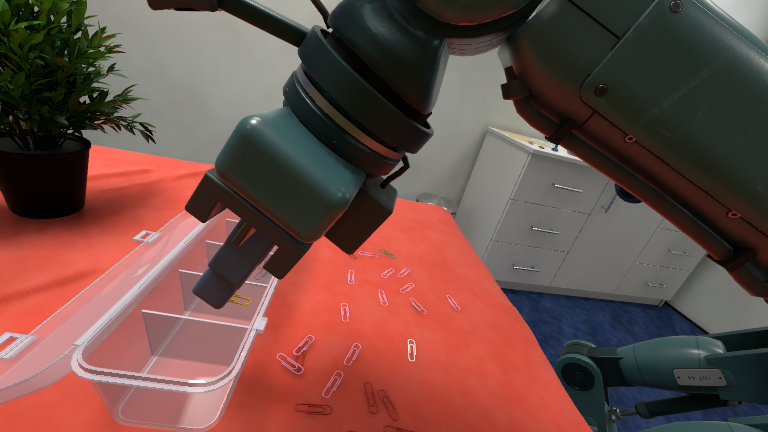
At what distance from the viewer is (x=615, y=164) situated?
5.06 inches

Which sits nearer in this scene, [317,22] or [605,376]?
[605,376]

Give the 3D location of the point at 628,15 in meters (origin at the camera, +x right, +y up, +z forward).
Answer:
(0.078, 0.064, 0.106)

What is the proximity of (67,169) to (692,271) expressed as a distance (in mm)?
3057

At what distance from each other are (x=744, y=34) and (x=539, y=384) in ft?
1.04

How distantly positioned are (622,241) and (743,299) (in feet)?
2.67

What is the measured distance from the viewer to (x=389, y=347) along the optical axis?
0.32 meters

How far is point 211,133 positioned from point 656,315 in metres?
2.90

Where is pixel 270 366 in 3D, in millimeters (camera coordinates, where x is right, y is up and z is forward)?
(-92, -122, 269)

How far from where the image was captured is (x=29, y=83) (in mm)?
300

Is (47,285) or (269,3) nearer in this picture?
(47,285)

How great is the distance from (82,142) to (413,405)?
458 millimetres

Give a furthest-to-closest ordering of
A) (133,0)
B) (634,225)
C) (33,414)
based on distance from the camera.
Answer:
(634,225) → (133,0) → (33,414)

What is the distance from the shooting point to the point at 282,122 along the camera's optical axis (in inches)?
4.83

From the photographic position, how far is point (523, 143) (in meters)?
1.62

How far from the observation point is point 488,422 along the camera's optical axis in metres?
0.27

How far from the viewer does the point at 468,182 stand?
209.4cm

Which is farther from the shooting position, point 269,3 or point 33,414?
point 269,3

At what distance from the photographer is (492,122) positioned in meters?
1.96

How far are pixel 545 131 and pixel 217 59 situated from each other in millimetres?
1831

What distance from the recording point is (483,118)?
1.94m

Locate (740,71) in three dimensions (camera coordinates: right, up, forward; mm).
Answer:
(112, 45, 104)

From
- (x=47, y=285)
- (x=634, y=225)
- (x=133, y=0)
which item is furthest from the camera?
(x=634, y=225)
